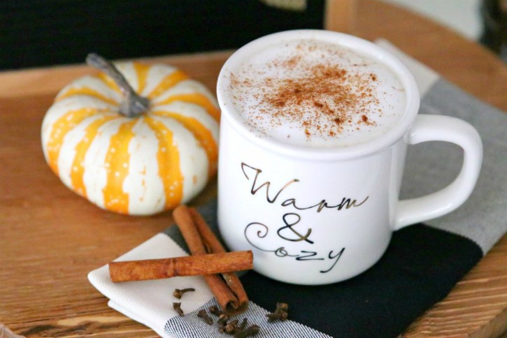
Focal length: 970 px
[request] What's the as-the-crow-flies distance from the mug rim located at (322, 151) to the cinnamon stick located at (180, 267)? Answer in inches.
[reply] 3.8 inches
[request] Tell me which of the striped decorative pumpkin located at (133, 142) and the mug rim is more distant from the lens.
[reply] the striped decorative pumpkin
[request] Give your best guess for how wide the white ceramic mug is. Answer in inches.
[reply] 4.8 inches
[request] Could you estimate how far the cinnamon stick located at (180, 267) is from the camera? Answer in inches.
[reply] 18.1 inches
